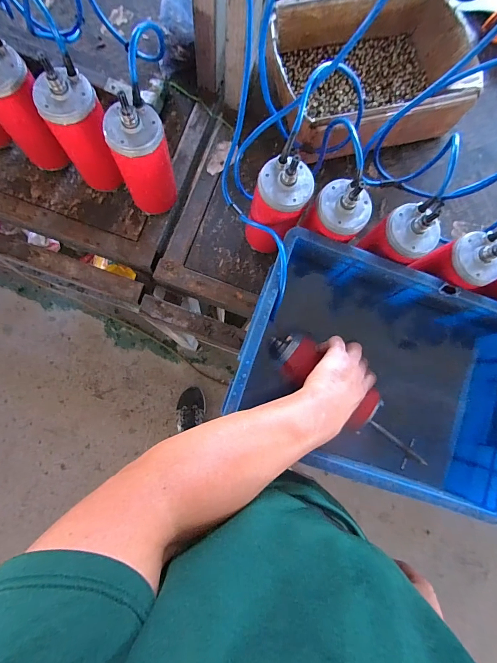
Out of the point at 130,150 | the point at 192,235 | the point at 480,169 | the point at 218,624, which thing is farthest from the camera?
the point at 480,169

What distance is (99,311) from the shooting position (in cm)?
131.1

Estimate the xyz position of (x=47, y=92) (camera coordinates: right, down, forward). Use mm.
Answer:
(-252, -300, 421)

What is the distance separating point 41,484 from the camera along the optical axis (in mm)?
1233

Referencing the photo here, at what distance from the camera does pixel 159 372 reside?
1.31 metres

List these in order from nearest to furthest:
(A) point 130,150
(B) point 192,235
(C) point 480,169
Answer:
(A) point 130,150 → (B) point 192,235 → (C) point 480,169

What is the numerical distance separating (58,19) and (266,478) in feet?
2.78

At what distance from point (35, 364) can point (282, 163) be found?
49.10 inches

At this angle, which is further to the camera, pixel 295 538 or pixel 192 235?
pixel 192 235

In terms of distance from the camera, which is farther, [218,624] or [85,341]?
[85,341]

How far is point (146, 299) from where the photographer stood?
57.0 cm

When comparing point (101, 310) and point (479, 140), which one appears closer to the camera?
point (479, 140)

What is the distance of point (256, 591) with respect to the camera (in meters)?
0.23

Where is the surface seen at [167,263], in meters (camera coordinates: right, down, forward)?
(-0.140, -0.117, 0.582)

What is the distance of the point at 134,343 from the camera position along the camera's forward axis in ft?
4.33

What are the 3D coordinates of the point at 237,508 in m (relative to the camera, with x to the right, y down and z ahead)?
(-0.010, 0.151, 0.287)

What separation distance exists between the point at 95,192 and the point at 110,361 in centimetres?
85.7

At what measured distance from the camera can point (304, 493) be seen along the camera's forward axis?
16.44 inches

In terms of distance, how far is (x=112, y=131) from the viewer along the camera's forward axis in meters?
0.42

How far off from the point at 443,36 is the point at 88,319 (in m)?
1.31

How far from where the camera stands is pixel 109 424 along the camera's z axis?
129.2 centimetres

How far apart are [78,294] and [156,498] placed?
1247 mm

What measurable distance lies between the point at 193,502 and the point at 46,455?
127.8 centimetres
